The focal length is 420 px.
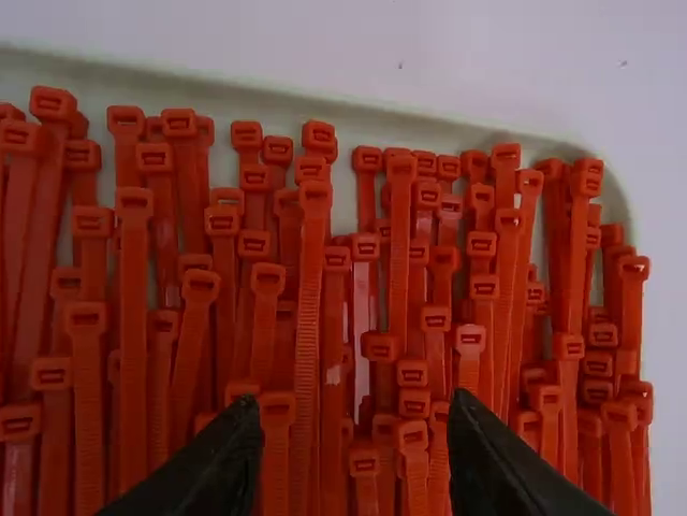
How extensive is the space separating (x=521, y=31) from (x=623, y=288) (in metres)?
0.110

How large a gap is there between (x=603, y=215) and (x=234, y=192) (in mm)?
137

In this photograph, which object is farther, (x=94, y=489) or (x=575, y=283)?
(x=575, y=283)

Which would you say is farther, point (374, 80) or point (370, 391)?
point (374, 80)

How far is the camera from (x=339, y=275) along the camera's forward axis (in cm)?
12.5

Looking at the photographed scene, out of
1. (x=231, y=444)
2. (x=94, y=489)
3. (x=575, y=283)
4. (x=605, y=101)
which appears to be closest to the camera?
(x=231, y=444)

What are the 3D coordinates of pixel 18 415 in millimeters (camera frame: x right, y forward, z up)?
(-81, 100, -37)

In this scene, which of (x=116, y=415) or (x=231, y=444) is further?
(x=116, y=415)

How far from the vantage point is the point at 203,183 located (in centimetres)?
12.1

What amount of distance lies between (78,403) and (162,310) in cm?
3.0

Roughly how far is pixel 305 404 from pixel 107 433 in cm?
5.1

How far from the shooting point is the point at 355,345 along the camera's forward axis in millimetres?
128

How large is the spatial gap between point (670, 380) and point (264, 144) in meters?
0.185

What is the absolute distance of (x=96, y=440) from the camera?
0.104 meters

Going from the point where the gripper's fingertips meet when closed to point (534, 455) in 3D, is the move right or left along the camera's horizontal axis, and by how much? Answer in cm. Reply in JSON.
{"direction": "right", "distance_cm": 2.8}

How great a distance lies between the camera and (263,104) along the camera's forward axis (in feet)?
0.424

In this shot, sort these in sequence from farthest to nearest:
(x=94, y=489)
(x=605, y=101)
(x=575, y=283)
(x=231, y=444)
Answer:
(x=605, y=101), (x=575, y=283), (x=94, y=489), (x=231, y=444)

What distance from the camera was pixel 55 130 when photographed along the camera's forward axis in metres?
0.111

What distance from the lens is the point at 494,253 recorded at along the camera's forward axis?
0.132m

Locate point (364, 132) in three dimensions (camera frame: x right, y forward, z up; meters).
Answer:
(0.004, 0.138, 0.043)

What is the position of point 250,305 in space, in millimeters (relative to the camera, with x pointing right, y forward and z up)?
(-29, 118, -12)

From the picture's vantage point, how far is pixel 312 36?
5.69 inches

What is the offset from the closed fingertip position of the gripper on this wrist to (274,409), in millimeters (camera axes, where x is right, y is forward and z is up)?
(-21, 16, -4)

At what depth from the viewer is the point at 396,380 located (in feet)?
0.409

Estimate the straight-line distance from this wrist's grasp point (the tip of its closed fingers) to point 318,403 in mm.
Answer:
25

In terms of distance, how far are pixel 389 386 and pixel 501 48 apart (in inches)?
5.44

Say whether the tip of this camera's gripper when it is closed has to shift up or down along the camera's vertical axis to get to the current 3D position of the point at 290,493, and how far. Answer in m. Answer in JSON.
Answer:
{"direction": "down", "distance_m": 0.029}
